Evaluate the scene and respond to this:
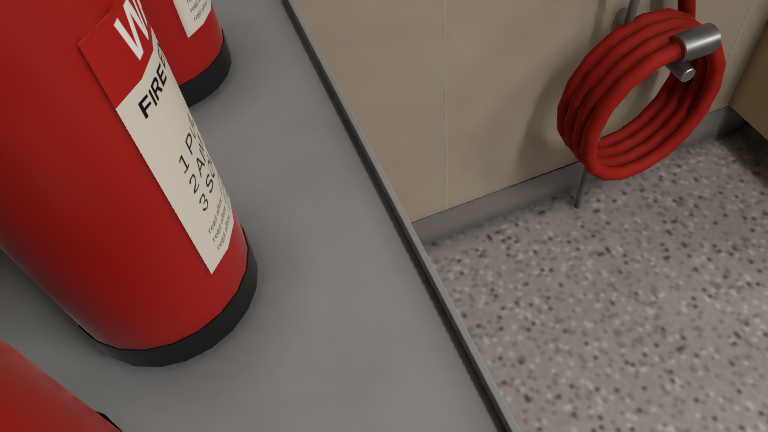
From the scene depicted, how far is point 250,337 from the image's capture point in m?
0.38

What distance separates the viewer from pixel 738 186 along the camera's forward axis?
133.0cm

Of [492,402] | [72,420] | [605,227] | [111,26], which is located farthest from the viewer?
[605,227]

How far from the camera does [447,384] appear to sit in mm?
349

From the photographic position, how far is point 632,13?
0.94m

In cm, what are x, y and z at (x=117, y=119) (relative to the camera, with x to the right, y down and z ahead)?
(-10.4, -3.8, 24.5)

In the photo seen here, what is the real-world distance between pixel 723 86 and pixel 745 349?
0.53 metres

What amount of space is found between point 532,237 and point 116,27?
1147 mm

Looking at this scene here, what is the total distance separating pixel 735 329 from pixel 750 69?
0.52 m

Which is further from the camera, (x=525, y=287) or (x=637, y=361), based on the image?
(x=525, y=287)

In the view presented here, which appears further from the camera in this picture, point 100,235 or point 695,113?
point 695,113

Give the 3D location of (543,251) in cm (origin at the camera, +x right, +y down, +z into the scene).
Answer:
(32.4, 7.2, 127.6)

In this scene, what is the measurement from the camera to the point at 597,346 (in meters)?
1.14

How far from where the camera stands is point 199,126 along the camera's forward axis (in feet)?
1.61

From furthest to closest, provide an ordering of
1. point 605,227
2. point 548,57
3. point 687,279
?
point 605,227 → point 687,279 → point 548,57

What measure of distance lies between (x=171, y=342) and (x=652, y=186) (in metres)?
1.23

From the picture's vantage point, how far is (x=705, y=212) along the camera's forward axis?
1.30m

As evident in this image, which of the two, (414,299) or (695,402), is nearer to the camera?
(414,299)

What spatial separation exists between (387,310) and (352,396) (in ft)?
0.18

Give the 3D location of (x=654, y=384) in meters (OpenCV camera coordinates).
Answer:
(0.470, 0.293, 1.093)

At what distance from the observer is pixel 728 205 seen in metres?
1.30

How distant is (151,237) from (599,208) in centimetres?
118.0

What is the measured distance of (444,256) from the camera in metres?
1.29
